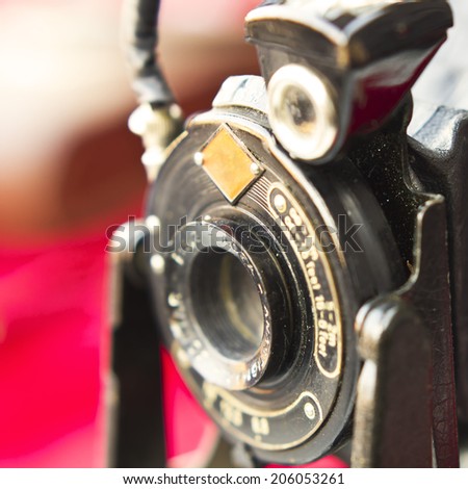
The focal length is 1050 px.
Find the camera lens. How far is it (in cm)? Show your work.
Location: (227, 304)
Endpoints: (208, 249), (244, 358)
Size in pixels = √((244 − 208)² + (358 − 249)²) = 115 px
Actual size ≈ 1.7 cm
Depth = focal length × actual size ÷ size in pixels = 1050 × 1.7 ÷ 115 = 15.5 cm
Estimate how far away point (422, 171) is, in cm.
13.5
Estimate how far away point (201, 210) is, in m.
0.149
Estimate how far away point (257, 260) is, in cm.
13.4
